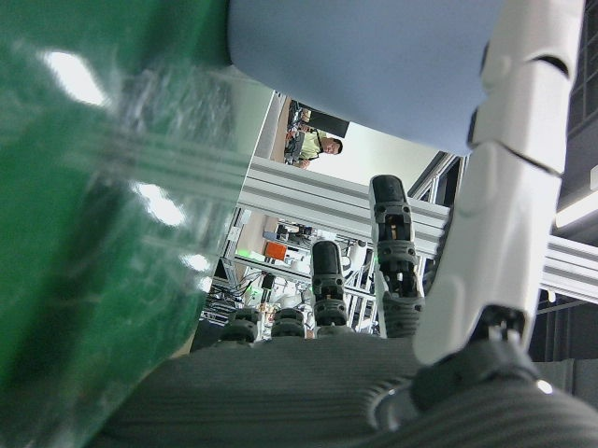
Going straight from the cup at (375, 55) to the spot at pixel (127, 56) covers 4.0 inches.
The image puts the cup at (375, 55) at a depth of 6.8 inches.
Between the spot at pixel (529, 277) and the spot at pixel (397, 88), the lens is nearest to the spot at pixel (529, 277).
Checking the spot at pixel (100, 298) against the spot at pixel (415, 410), the one with less depth is the spot at pixel (415, 410).
The range from the camera to the spot at pixel (138, 417) is 5.0 inches.
The estimated depth of the spot at pixel (74, 115) from the camera is 3.5 inches.
